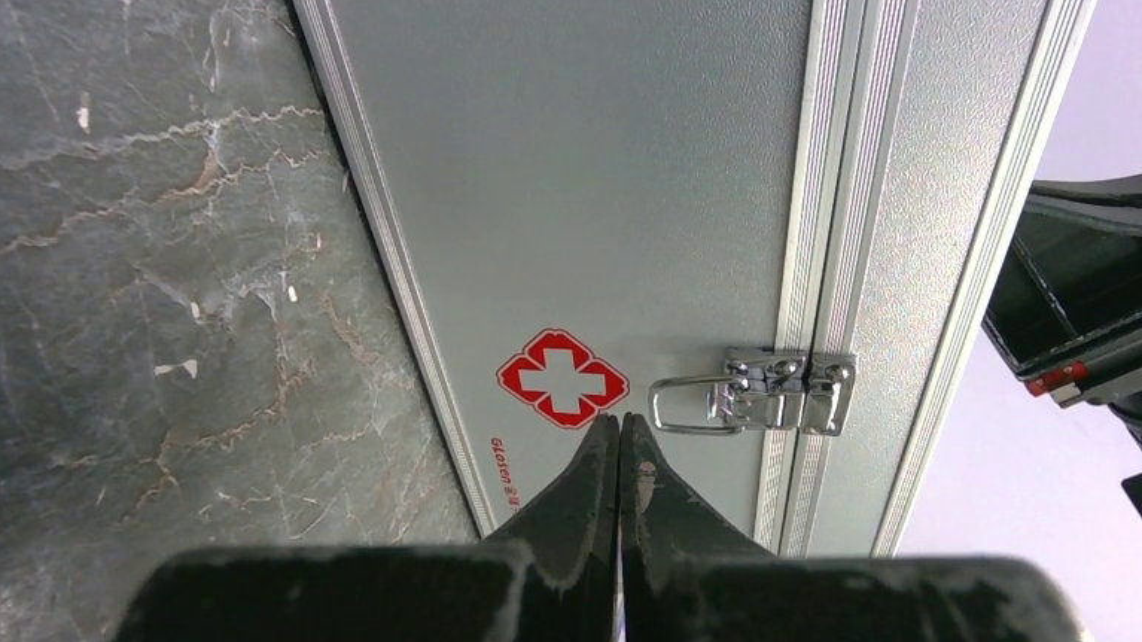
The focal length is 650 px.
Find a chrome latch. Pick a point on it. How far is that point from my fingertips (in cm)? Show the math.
Where the fingertips would meet: pixel (619, 426), depth ≈ 14.9 cm
Chrome latch: pixel (752, 396), depth ≈ 18.1 cm
Forward = object depth − fingertip depth = 18.1 − 14.9 = 3.2 cm
Right of the fingertips ≈ 3.7 cm
Down from the fingertips ≈ -0.4 cm
Distance = √(forward² + right² + down²) = √(3.2² + 3.7² + (-0.4)²) = 4.9 cm
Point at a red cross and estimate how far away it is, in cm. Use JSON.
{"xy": [562, 377], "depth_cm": 19.4}
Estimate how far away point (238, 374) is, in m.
0.127
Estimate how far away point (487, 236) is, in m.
0.166
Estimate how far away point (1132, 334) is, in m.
0.222
